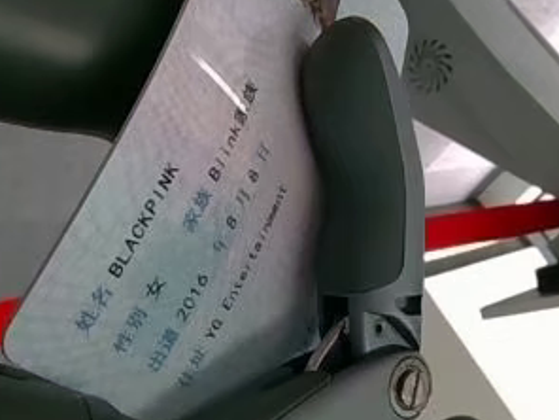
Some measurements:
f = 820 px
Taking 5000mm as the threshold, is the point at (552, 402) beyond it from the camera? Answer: Nope
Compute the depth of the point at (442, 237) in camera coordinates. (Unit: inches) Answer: Approximately 40.0in.
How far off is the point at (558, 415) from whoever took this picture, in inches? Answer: Estimated at 125.5in.
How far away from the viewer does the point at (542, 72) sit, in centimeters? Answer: Approximately 131.5cm.
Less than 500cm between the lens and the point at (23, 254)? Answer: Yep
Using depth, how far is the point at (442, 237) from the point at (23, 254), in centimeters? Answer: 145.6cm or so.
